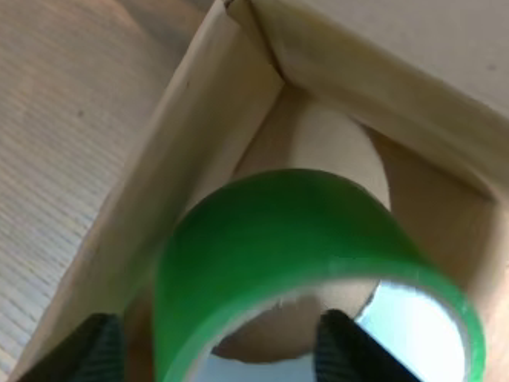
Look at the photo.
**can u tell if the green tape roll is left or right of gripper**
right

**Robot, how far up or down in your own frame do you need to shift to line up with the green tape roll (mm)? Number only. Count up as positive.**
+7

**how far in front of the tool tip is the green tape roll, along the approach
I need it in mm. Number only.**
32

